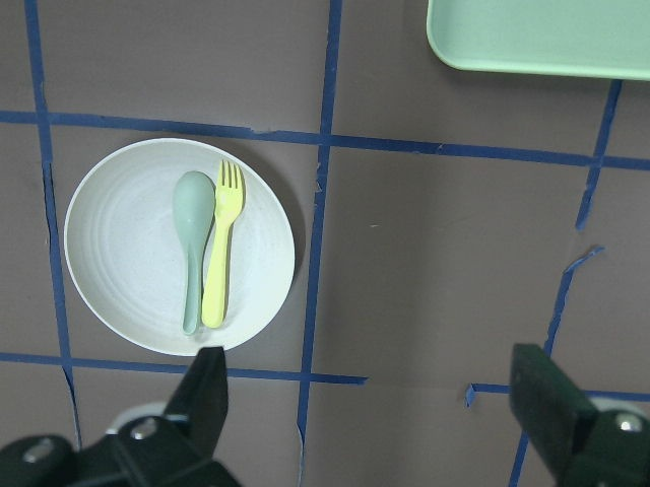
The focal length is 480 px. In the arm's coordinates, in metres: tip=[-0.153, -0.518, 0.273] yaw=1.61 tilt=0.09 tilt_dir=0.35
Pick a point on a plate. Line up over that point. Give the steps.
Plate: at (125, 259)
Going straight down, the gripper lands at: (344, 196)
Error right in the image ≈ -0.201 m
Error up in the image ≈ -0.054 m
Image right, in the arm's axes = (cos(yaw), sin(yaw)) = (cos(1.61), sin(1.61)) = (-0.039, 0.999)
Image up, in the arm's axes = (-sin(yaw), cos(yaw)) = (-0.999, -0.039)
Move = error right × image right + error up × image up = -0.201 × (-0.039, 0.999) + (-0.054) × (-0.999, -0.039) = (0.062, -0.199) m
Target = tip + move = (-0.153, -0.518) + (0.062, -0.199) = (-0.091, -0.717) m
Length of the move = √(0.062² + (-0.199)²) = 0.208 m
Lined up to begin with (within 0.02 m)? 0.208 ≥ 0.02, so no
